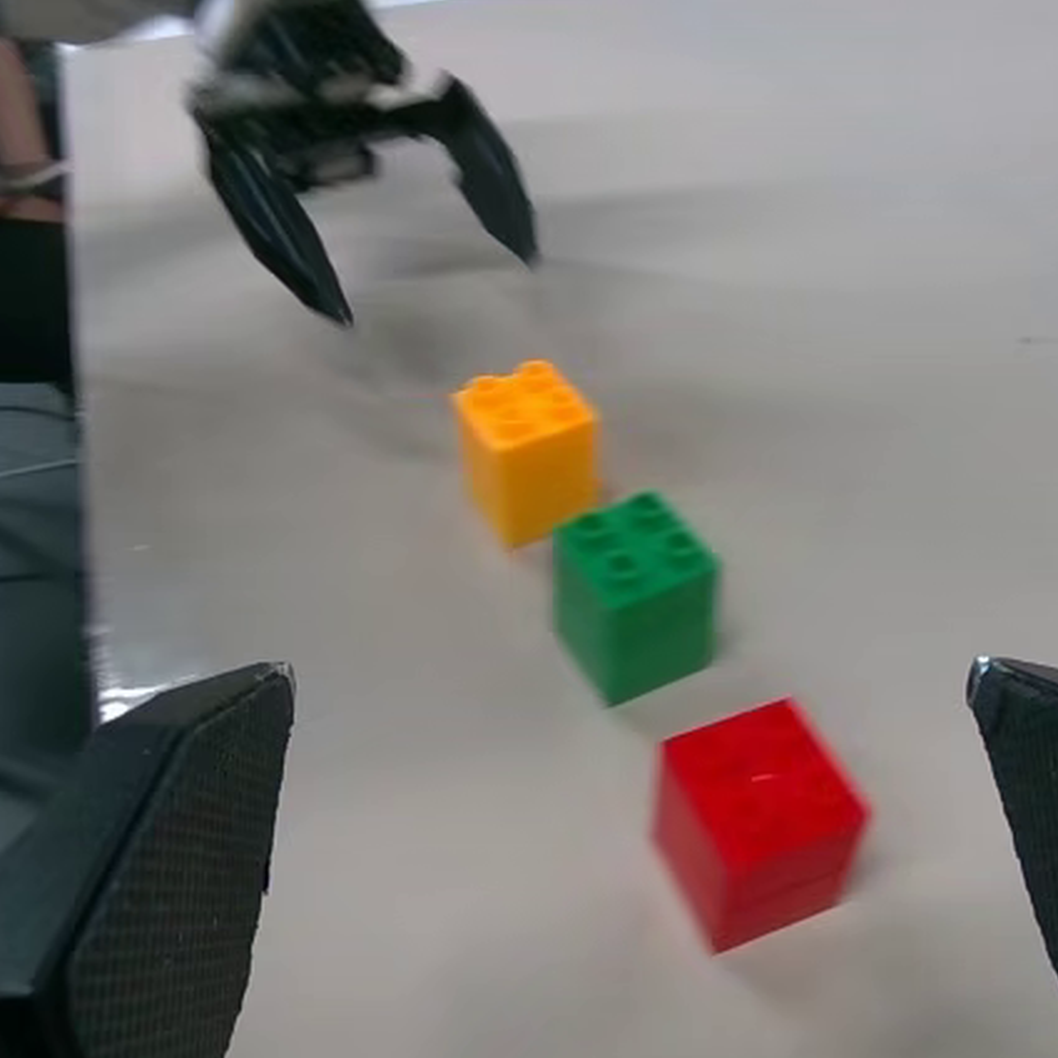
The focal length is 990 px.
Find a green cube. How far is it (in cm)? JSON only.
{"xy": [638, 578], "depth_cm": 22.6}
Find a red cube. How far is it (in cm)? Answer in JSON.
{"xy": [760, 810], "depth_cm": 18.4}
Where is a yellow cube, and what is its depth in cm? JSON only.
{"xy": [529, 429], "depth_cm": 26.7}
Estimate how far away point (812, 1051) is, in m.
0.18
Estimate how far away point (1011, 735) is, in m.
0.09
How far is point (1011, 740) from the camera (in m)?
0.09
